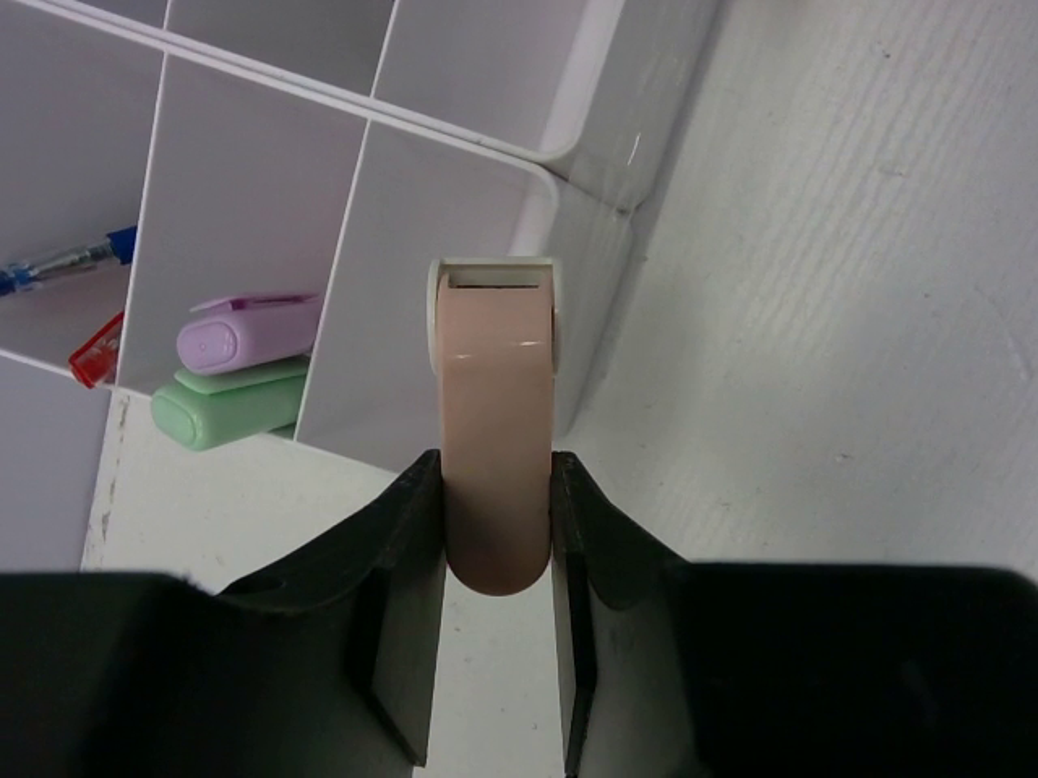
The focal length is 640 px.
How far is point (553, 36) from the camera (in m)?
0.215
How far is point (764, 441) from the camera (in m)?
0.210
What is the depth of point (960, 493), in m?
0.187
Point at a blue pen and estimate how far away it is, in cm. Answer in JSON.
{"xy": [65, 265], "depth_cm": 19.0}
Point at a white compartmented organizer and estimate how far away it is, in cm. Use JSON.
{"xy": [552, 162], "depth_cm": 15.8}
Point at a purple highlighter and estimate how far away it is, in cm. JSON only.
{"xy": [245, 336], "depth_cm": 15.5}
